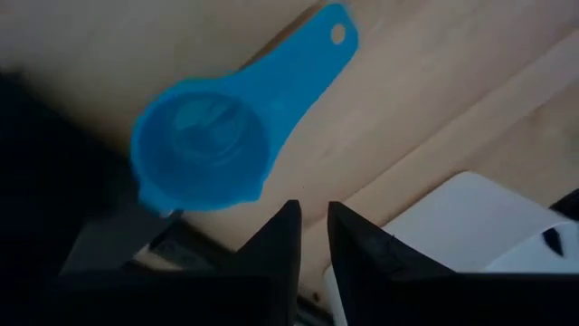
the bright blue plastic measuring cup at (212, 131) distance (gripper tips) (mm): 100
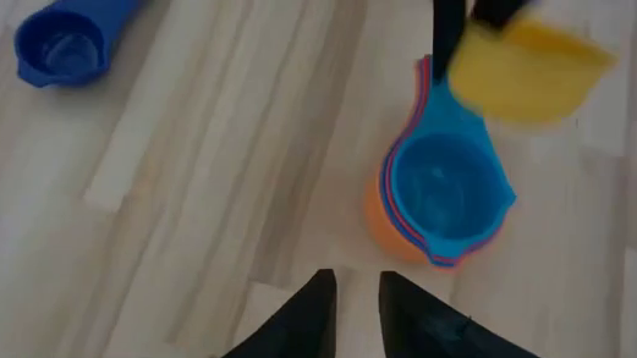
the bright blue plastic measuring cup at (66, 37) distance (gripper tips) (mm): 283
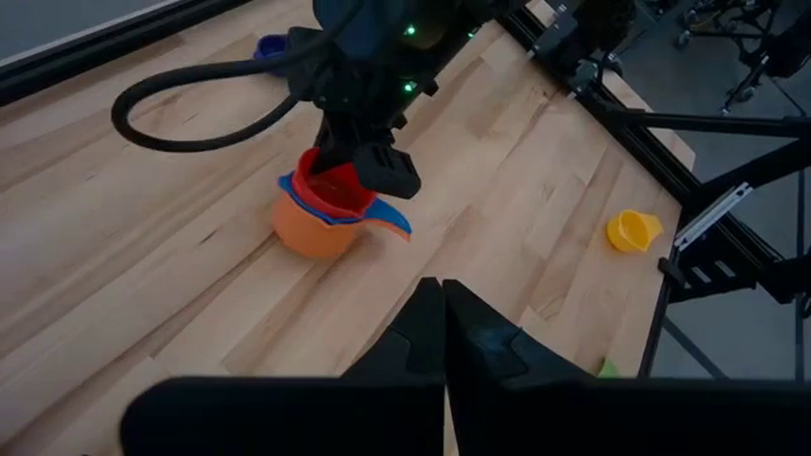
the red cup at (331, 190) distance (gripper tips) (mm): 285
